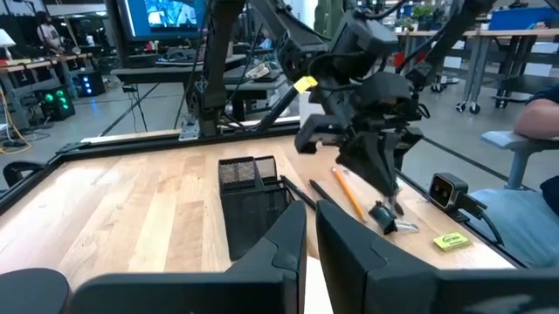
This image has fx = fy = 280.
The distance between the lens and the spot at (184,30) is 4.2 ft.
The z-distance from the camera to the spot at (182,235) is 1.4 ft.
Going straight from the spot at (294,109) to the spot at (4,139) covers 13.4 ft.
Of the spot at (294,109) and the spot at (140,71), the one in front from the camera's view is the spot at (294,109).
